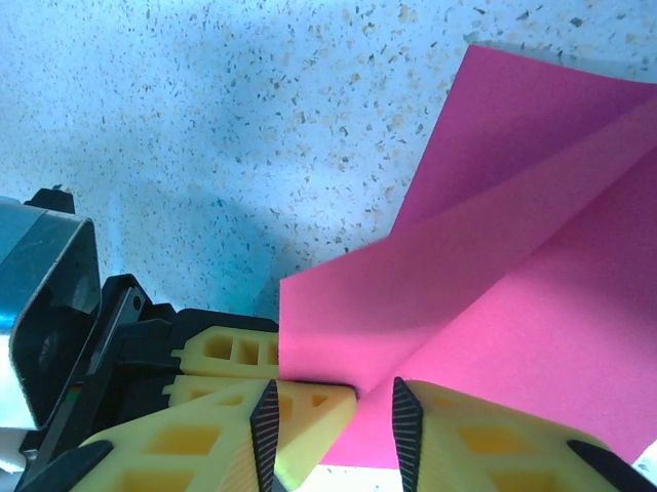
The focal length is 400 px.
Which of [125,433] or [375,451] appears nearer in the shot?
[125,433]

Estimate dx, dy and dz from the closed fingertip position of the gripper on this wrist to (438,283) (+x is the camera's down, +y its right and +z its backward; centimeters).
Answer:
(-2.5, 2.9, -1.9)

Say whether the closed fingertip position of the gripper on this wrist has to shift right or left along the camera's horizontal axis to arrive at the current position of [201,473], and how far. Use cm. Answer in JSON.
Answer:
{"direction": "left", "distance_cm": 1.9}

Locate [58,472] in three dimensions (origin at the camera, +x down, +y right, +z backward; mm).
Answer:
(31, -38, -56)

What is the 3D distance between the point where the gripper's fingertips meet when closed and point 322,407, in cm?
4.5

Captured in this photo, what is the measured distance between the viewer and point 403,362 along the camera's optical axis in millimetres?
149

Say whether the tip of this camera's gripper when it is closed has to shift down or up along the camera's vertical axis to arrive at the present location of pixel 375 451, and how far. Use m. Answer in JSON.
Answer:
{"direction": "down", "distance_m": 0.046}

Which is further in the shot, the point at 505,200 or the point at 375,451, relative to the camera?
the point at 375,451

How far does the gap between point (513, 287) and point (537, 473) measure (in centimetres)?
7.3

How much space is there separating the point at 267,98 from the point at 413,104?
7.1 cm

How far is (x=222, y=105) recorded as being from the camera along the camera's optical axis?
0.195m

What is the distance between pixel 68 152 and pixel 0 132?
0.180 metres

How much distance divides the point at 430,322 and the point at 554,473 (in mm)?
63

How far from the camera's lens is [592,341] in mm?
112

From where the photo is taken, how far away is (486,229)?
0.345 feet

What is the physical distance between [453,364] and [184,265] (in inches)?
6.48

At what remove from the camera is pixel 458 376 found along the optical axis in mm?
138

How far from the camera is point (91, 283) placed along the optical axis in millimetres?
130

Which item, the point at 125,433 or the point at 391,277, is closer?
the point at 125,433

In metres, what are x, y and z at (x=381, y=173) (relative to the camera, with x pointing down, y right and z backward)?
(-0.028, 0.019, -0.146)

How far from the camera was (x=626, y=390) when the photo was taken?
10.8 centimetres

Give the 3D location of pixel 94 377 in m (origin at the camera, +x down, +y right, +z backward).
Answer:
(0.042, -0.078, -0.132)

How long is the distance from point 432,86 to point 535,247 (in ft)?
0.201

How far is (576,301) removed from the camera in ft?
0.370

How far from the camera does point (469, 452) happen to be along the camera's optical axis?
6.1cm

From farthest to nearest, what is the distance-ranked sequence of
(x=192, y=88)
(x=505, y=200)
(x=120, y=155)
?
(x=120, y=155) > (x=192, y=88) > (x=505, y=200)

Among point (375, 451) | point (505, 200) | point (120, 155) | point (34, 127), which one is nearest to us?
point (505, 200)
